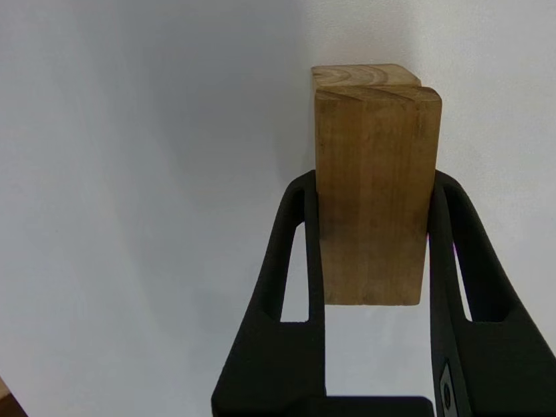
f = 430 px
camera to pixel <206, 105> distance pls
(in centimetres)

15.9

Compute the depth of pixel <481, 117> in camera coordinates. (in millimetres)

162

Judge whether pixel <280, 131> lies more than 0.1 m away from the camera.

yes

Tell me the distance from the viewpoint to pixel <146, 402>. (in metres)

0.225

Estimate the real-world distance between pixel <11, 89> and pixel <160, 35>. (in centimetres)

5.4

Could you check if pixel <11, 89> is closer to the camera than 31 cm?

yes

